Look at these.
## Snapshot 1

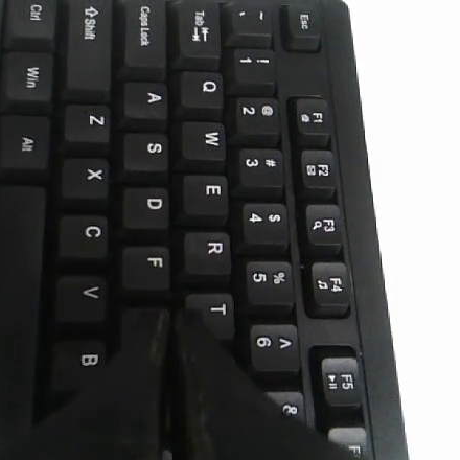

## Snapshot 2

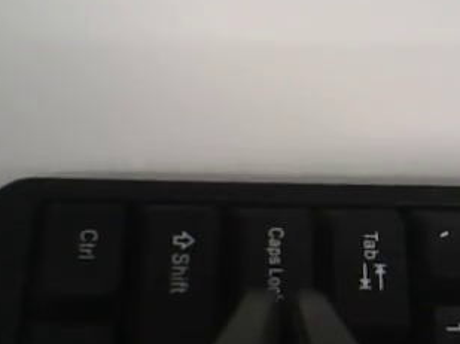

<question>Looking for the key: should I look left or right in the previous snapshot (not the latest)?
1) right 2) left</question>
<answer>2</answer>
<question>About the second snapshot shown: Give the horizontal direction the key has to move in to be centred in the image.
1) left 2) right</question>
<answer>1</answer>
